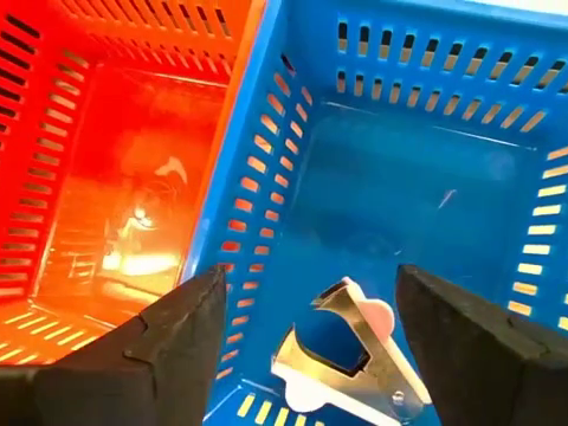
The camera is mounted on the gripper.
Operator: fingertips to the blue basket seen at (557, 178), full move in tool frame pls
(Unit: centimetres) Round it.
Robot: Right 9 centimeters, up 2 centimeters and forward 3 centimeters.
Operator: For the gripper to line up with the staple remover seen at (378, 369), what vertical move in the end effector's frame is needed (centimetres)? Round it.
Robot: Down 4 centimeters.
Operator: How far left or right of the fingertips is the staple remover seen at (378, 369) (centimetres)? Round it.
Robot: Right 2 centimeters.
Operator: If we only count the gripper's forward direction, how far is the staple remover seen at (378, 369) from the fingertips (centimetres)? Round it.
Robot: 1 centimeter.
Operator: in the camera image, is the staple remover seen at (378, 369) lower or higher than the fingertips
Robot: The staple remover seen at (378, 369) is lower in the camera image.
